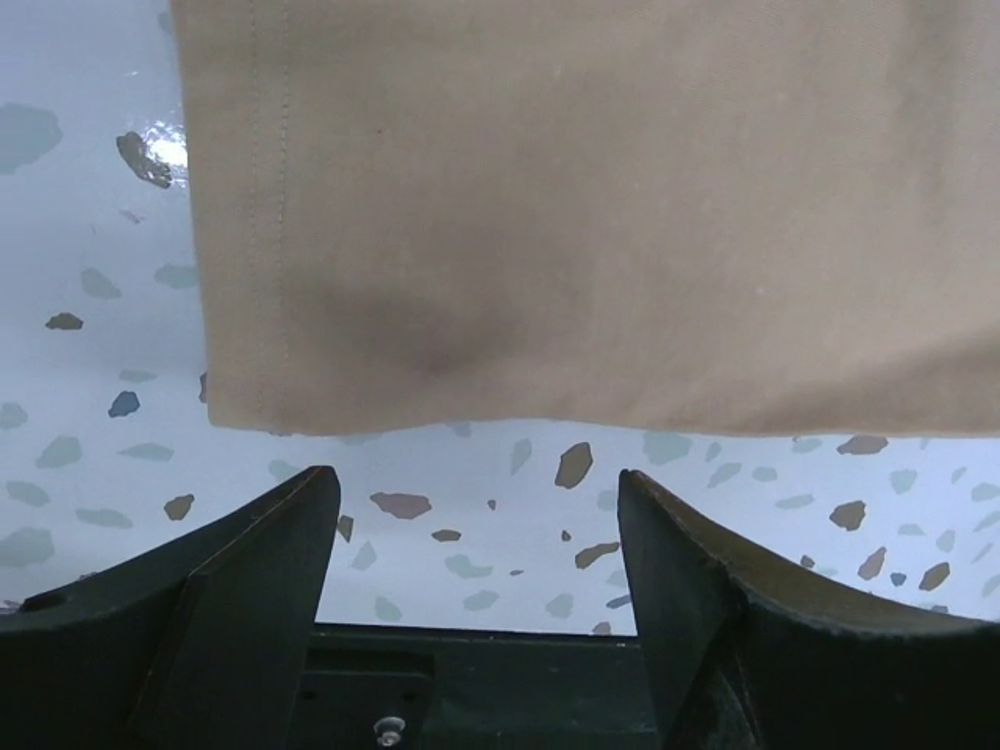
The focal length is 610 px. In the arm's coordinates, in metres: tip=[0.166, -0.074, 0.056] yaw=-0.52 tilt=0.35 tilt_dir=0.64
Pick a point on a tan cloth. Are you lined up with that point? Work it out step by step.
Tan cloth: at (672, 214)
Going straight down, the gripper lands at: (460, 384)
Offset right in the image: about 0.061 m
Offset up in the image: about 0.050 m
Image right, in the arm's axes = (cos(yaw), sin(yaw)) = (cos(-0.52), sin(-0.52)) = (0.868, -0.497)
Image up, in the arm's axes = (-sin(yaw), cos(yaw)) = (0.497, 0.868)
Move = offset right * image right + offset up * image up = 0.061 * (0.868, -0.497) + 0.050 * (0.497, 0.868) = (0.078, 0.013) m
New position = tip + move = (0.166, -0.074) + (0.078, 0.013) = (0.244, -0.061) m
Length of the move = sqrt(0.078^2 + 0.013^2) = 0.079 m
Lined up (within 0.02 m)? 0.079 >= 0.02, so no
